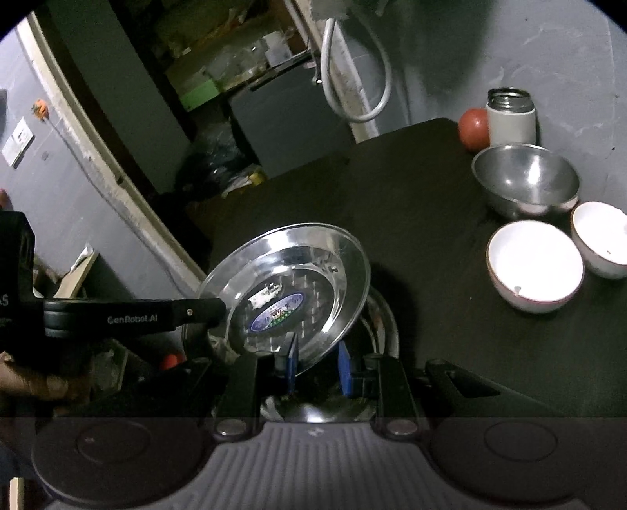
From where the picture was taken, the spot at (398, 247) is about eleven inches away.
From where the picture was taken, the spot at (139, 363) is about forty inches away.
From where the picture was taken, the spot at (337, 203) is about fifteen inches away.
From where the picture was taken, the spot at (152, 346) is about forty-five inches away.
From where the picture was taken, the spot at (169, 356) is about forty-four inches away.
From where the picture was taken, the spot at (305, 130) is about forty inches away.
